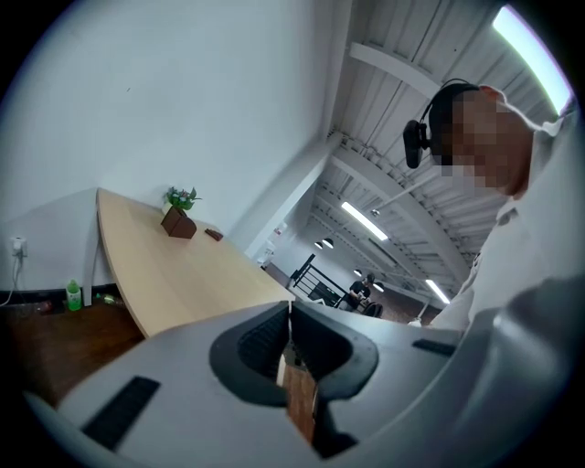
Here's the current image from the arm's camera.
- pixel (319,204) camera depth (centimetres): 396.1
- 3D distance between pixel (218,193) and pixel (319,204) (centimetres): 335.0
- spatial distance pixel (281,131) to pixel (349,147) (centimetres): 133.9
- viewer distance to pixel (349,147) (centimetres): 183.3
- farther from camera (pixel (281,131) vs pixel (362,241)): pixel (362,241)
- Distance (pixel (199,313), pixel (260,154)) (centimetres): 115.8
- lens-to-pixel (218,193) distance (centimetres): 95.8
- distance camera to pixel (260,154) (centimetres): 105.5
